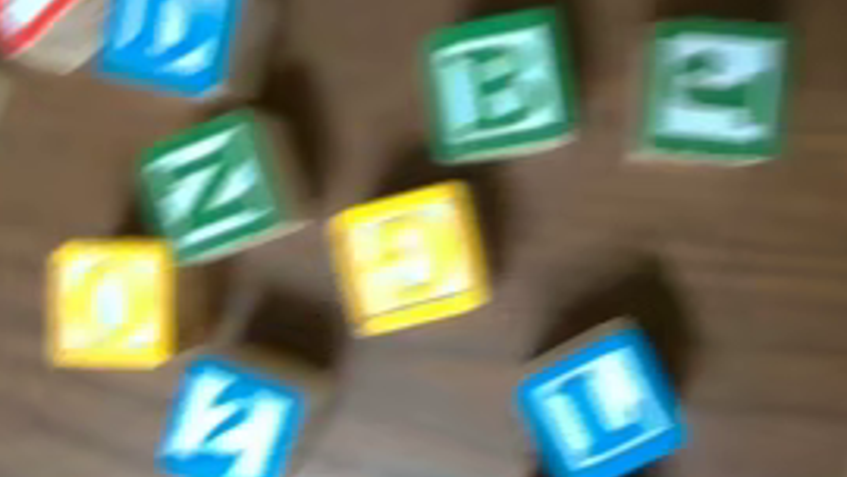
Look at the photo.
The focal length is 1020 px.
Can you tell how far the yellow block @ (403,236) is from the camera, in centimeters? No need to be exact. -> 24
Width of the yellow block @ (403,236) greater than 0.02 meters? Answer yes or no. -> yes
